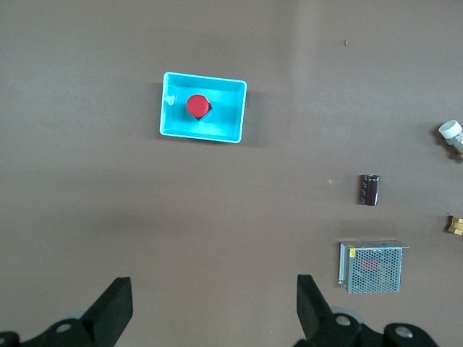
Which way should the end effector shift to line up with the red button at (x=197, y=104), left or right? left
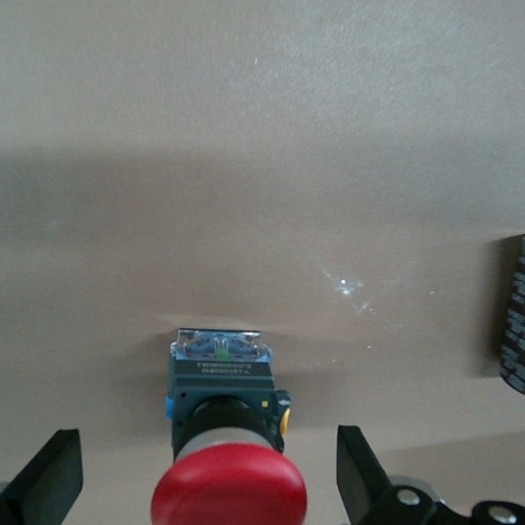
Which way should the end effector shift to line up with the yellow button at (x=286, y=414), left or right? right
